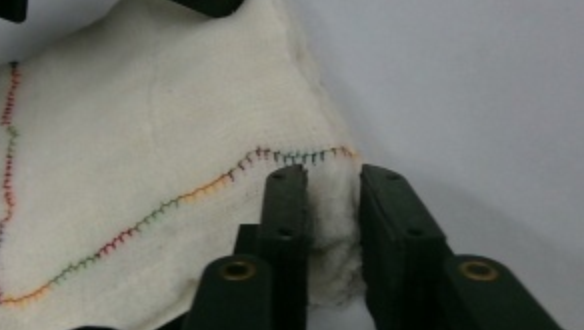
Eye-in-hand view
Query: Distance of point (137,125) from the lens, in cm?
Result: Estimated at 13.6 cm.
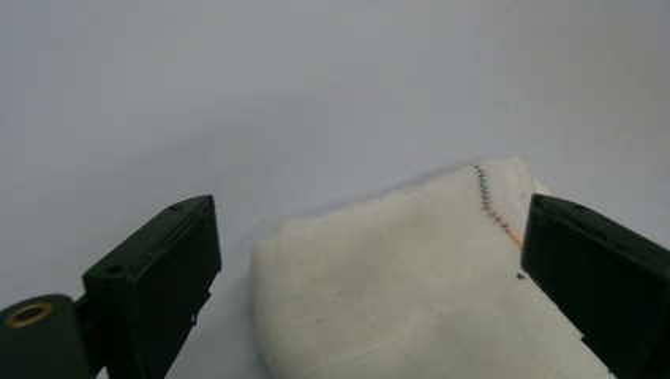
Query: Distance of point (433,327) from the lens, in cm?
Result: Estimated at 10.8 cm.
